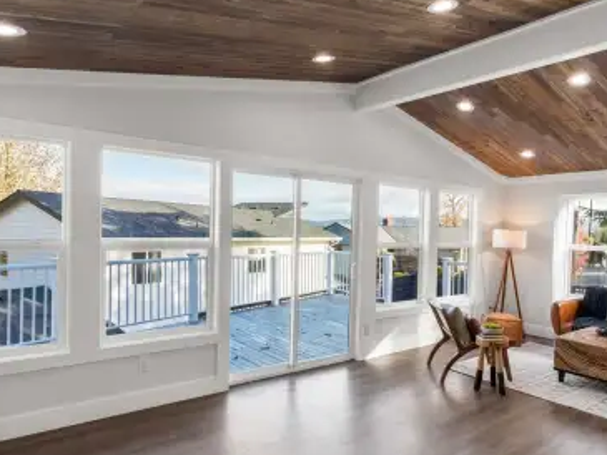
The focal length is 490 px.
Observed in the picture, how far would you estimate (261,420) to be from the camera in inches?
155

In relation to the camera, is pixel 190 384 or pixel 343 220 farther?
pixel 343 220

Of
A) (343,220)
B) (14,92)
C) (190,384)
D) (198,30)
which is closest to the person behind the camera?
(198,30)

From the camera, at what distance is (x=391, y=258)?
6225mm

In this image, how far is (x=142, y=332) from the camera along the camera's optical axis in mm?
4453

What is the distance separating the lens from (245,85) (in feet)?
15.7

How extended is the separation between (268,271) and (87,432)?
7.25 ft

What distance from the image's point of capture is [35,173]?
13.1ft

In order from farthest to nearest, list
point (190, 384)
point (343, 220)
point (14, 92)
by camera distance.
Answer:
point (343, 220) → point (190, 384) → point (14, 92)

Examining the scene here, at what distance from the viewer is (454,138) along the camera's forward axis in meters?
6.43

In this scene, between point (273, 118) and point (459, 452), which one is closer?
point (459, 452)

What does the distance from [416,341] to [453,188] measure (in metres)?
2.18

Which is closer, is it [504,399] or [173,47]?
[173,47]

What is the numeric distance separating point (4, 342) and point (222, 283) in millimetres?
1662

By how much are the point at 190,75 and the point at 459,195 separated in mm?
4150

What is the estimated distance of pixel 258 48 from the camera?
3.74m

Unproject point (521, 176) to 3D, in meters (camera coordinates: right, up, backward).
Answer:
(3.39, 0.79, -7.24)

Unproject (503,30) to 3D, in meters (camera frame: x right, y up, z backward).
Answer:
(1.51, 1.48, -3.58)

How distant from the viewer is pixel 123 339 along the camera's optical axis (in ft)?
14.2

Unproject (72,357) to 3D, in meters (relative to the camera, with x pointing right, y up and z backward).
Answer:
(-1.73, -1.01, -4.02)

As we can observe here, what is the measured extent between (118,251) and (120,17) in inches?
79.8

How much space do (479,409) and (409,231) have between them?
284cm

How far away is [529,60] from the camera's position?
11.4 feet
